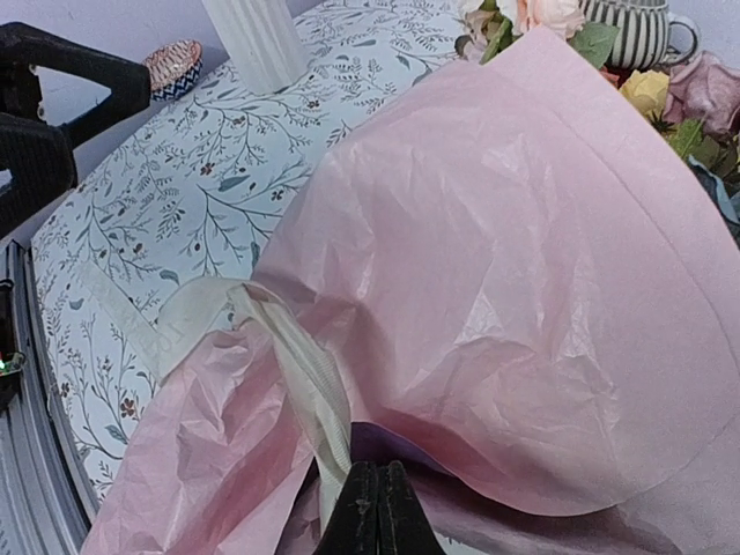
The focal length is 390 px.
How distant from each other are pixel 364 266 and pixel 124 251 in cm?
30.3

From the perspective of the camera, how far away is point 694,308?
0.279ft

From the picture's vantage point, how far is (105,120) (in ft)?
0.372

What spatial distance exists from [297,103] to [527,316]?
1.178 feet

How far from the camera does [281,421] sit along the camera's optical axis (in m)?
0.140

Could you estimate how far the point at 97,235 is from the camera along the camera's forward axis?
362 millimetres

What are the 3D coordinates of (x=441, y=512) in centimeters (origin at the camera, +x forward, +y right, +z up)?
(10.6, 2.1, -7.4)

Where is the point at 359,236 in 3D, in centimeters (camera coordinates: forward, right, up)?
(14.5, -0.5, 1.4)

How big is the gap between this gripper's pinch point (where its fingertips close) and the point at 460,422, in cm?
3.8

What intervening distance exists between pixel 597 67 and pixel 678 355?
6.73 inches

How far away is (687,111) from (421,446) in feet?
0.661

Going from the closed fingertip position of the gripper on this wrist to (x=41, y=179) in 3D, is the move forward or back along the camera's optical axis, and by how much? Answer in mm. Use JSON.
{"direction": "back", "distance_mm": 29}

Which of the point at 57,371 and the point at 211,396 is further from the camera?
the point at 57,371

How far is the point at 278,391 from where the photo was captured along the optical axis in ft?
0.469

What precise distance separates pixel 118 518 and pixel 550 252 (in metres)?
0.201

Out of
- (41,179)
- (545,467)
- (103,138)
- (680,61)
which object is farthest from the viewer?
(103,138)

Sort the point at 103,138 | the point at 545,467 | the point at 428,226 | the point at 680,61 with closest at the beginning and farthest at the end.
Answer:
the point at 545,467, the point at 428,226, the point at 680,61, the point at 103,138

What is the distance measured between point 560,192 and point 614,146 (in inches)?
1.39

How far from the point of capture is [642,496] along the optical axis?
7.8 centimetres

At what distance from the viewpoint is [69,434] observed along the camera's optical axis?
23.9 cm

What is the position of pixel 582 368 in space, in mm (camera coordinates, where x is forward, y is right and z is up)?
(96, 58, -26)

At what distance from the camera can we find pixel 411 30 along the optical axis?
1.399ft

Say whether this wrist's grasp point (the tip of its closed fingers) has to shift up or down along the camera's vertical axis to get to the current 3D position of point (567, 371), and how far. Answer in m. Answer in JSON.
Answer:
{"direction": "up", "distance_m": 0.025}

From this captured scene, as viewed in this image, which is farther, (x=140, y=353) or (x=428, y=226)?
(x=140, y=353)

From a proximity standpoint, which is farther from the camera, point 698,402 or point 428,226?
point 428,226

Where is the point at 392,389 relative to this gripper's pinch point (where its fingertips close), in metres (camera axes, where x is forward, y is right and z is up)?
(0.037, 0.006, 0.014)

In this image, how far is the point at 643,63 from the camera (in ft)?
0.871
